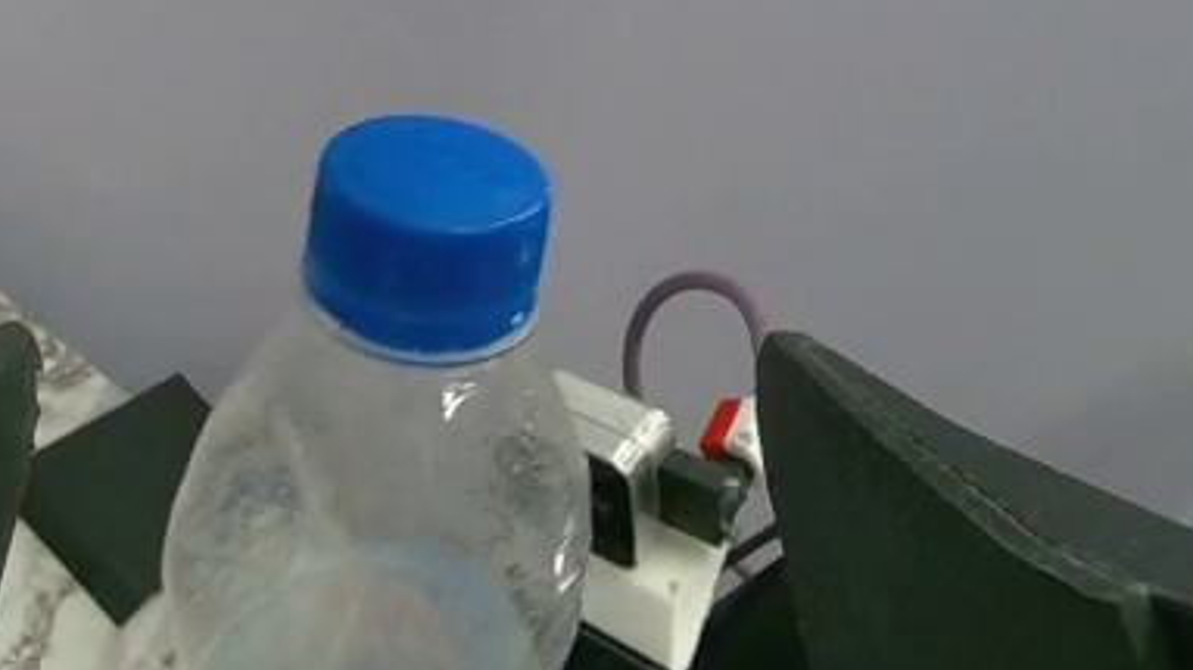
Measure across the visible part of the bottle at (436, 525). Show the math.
Physical size ≈ 5.9 cm
Edges: (169, 525), (587, 525)
Size in pixels = 587 - 169 = 418 px
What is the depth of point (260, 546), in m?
0.16
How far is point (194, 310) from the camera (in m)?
0.79
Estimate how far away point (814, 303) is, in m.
0.72
